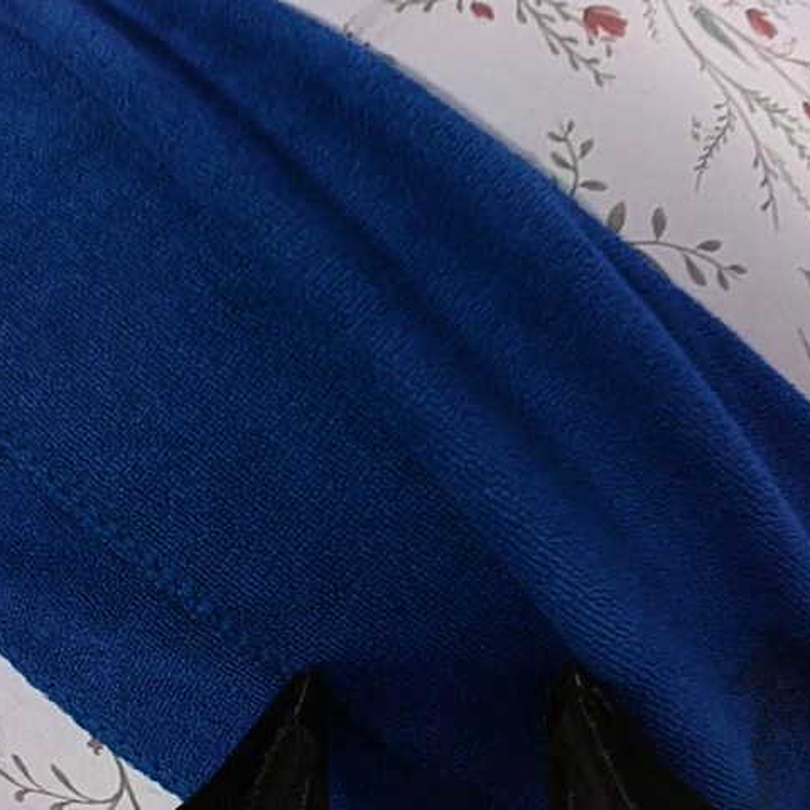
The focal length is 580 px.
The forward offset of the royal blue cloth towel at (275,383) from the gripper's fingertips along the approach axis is 0.03 m.
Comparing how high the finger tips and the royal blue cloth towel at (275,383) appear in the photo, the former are lower.
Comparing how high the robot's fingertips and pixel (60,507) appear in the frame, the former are lower.
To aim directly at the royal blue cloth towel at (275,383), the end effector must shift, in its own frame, up.
